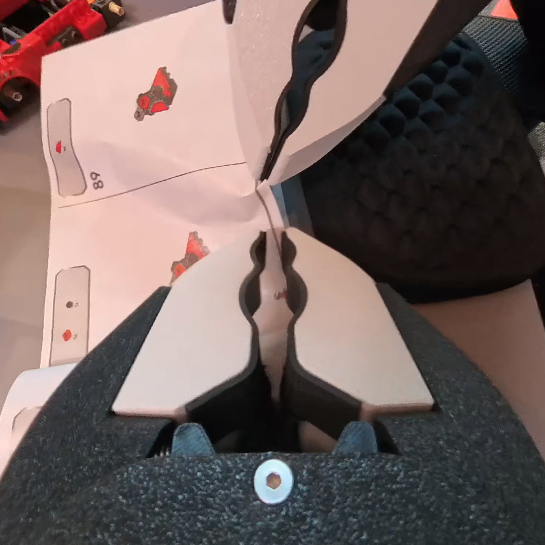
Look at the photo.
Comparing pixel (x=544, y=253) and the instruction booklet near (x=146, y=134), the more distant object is the instruction booklet near (x=146, y=134).
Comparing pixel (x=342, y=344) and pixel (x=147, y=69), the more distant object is pixel (x=147, y=69).
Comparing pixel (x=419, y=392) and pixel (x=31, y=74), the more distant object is pixel (x=31, y=74).
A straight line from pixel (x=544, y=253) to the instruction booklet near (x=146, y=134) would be 218 mm long.
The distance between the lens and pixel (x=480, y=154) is 170 mm.
